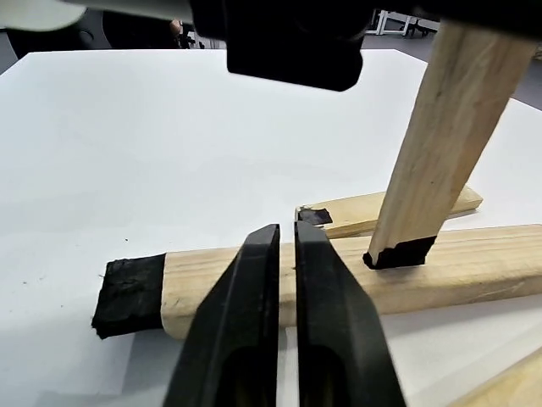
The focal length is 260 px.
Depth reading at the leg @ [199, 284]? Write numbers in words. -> one hundred nine millimetres
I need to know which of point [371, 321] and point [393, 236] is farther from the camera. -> point [393, 236]
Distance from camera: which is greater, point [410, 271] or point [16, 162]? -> point [16, 162]
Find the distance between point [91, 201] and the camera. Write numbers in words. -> one hundred seventy-six millimetres
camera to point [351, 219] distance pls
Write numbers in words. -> one hundred fifty-five millimetres
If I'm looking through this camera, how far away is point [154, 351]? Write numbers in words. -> one hundred eleven millimetres
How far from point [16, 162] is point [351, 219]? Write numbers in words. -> two hundred sixty-three millimetres
